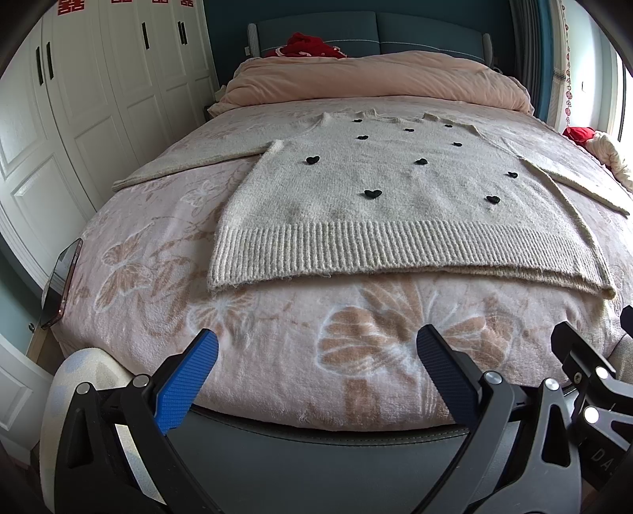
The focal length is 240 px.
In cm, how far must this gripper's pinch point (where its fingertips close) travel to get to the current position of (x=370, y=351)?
4.2

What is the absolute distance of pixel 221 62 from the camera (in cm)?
139.7

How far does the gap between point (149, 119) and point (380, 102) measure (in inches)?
50.52

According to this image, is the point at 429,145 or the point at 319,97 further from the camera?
the point at 319,97

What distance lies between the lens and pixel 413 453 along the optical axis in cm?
9.7

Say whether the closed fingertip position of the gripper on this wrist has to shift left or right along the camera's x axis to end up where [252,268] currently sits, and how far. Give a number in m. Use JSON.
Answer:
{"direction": "left", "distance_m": 0.047}

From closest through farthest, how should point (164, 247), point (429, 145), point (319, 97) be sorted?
point (164, 247) → point (429, 145) → point (319, 97)

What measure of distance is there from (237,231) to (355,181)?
0.147m

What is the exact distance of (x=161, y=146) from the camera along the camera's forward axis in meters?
1.187

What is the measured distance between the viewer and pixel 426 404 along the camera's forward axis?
0.111 metres

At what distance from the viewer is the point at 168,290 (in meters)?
0.185

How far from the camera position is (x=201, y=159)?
396 millimetres

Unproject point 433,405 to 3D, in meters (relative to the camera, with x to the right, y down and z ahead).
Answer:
(0.069, 0.085, 0.110)

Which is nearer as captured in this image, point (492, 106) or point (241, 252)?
point (241, 252)

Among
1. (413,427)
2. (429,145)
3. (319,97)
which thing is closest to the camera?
(413,427)

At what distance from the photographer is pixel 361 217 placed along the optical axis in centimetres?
21.4

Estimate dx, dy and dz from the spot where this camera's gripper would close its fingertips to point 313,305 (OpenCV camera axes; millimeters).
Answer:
(-1, -2, 36)

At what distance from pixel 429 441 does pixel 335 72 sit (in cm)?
107.8

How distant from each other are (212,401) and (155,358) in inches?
2.30

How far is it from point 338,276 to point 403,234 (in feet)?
0.218

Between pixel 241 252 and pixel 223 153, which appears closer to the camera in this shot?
pixel 241 252

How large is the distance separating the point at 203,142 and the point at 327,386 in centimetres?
59.7

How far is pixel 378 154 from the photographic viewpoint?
332 millimetres

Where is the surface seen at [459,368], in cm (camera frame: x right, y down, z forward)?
(5.1, 3.9, 6.8)

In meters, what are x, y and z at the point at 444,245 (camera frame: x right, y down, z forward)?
(0.105, -0.010, 0.179)

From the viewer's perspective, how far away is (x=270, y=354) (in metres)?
0.144

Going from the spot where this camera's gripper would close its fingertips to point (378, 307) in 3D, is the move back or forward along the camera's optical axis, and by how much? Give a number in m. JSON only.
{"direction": "forward", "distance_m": 0.029}
